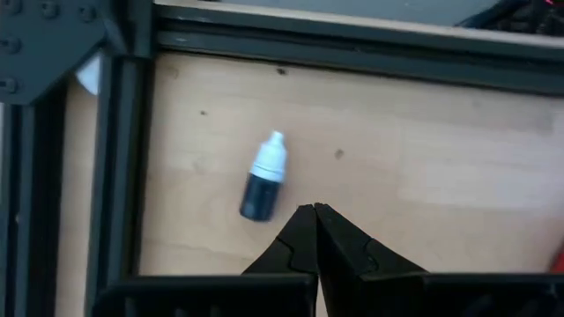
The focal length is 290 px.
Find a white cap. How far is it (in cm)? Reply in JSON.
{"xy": [269, 165], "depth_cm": 14.7}
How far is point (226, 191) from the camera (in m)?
0.167
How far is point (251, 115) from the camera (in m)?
0.160
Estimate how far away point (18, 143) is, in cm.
15.6
